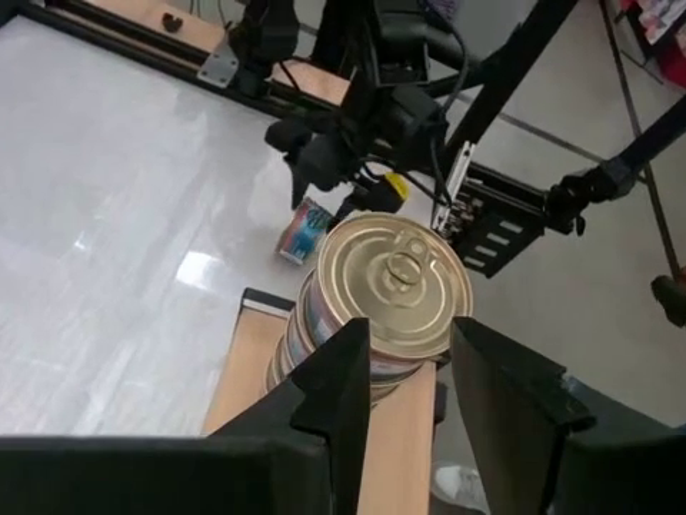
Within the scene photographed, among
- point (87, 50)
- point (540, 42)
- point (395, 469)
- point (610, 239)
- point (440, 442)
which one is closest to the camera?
point (395, 469)

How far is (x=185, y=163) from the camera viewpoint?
686 millimetres

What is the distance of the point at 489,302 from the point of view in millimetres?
1803

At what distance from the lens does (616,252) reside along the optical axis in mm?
2237

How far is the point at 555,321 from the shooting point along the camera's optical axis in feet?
6.11

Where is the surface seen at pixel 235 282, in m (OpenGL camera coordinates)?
(-0.139, -0.033, -0.607)

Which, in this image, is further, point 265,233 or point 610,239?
point 610,239

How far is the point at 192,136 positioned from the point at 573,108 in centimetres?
287.9

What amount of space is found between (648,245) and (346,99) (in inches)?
96.26

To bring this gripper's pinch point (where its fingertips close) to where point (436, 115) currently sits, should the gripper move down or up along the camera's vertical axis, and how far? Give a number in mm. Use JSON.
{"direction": "up", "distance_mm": 165}

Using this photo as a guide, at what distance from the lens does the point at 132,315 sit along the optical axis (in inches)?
21.48

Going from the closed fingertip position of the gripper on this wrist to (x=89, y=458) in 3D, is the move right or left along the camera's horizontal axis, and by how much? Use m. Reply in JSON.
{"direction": "left", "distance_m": 0.034}

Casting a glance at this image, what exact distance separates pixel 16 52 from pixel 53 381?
512 millimetres

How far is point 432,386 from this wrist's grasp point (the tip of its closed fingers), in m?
0.35

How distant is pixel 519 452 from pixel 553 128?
9.796ft

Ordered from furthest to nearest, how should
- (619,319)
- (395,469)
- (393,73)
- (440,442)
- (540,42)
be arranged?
1. (619,319)
2. (440,442)
3. (540,42)
4. (393,73)
5. (395,469)

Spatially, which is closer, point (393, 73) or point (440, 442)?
point (393, 73)

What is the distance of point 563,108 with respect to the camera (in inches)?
112.24

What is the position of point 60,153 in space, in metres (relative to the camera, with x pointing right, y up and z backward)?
(-0.375, 0.138, -0.631)

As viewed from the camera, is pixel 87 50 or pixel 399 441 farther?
pixel 87 50

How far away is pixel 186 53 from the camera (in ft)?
2.62

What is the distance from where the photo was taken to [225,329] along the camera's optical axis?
0.57 metres

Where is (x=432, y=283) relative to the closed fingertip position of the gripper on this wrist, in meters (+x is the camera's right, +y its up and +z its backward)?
(0.032, 0.006, -0.134)

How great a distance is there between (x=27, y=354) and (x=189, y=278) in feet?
0.60

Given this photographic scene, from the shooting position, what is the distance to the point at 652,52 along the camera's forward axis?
3637mm

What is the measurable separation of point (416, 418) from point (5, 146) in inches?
24.06

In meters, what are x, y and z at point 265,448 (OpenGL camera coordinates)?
(-0.006, -0.015, -0.035)
